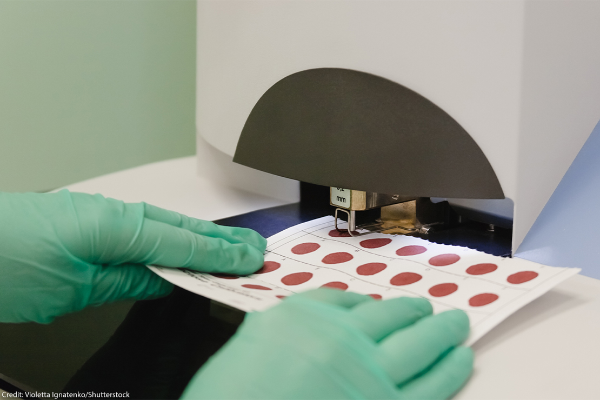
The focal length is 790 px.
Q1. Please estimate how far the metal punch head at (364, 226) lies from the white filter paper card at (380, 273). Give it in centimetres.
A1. 6.0 cm

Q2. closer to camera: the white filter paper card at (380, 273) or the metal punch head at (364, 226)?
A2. the white filter paper card

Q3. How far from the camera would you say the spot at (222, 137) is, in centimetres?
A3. 47.9 cm

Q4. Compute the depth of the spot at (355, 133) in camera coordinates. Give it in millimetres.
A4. 393 mm

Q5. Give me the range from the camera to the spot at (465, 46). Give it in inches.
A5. 14.5 in

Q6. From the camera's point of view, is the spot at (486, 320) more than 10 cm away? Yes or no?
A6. yes

